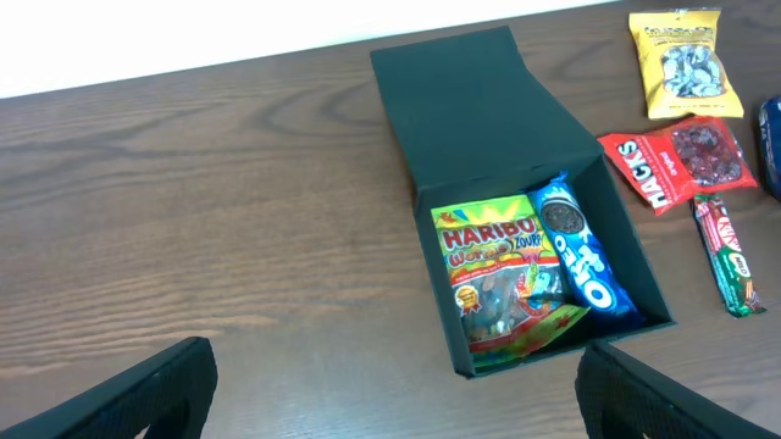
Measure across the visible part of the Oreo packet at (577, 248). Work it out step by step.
True size ≈ 15.6 cm
Endpoints: (545, 187), (616, 323)
Size in pixels = sqrt((616 - 545)^2 + (323 - 187)^2) = 153 px
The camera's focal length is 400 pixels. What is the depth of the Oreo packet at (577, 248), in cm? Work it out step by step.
Depth = focal length * true size / size in pixels = 400 * 15.6 / 153 = 40.8 cm
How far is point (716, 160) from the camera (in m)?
0.469
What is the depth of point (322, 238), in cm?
46.1
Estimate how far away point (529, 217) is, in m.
0.453
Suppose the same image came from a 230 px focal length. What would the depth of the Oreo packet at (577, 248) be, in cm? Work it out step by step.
Depth = focal length * true size / size in pixels = 230 * 15.6 / 153 = 23.5 cm
